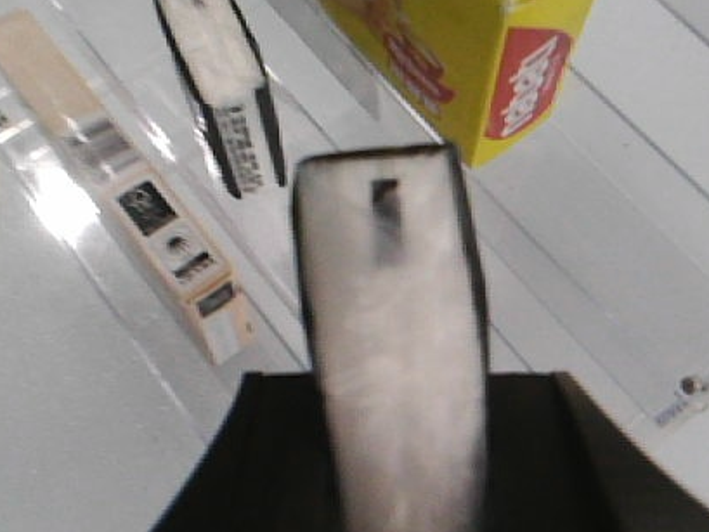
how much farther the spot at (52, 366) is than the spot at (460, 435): 0.310 m
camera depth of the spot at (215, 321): 0.353 m
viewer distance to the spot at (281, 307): 0.415 m
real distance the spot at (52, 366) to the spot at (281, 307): 0.107 m
